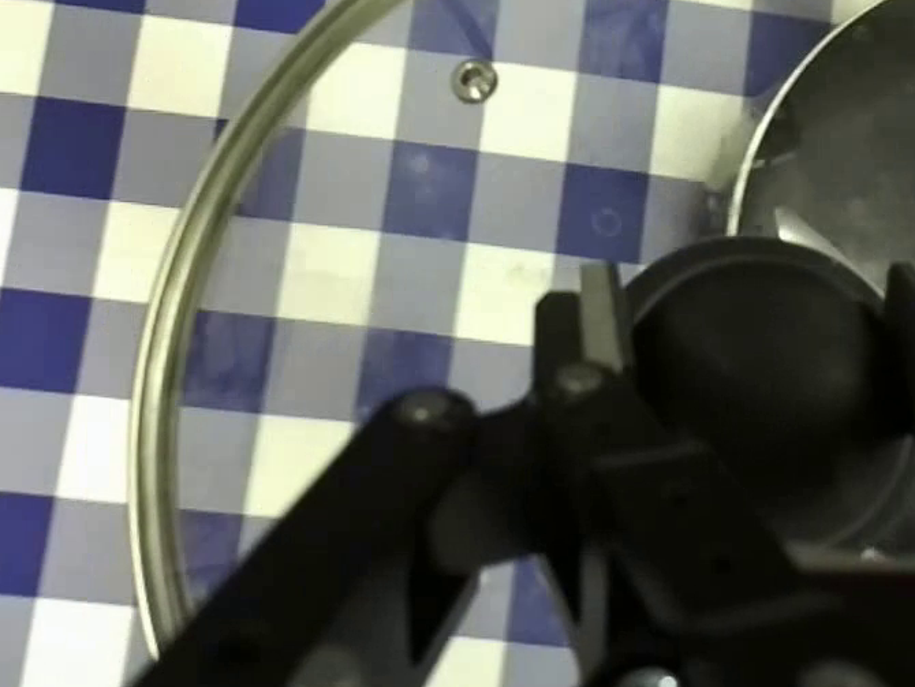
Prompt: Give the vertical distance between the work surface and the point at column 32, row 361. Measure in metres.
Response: 0.000 meters.

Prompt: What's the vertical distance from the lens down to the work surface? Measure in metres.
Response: 0.464 meters.

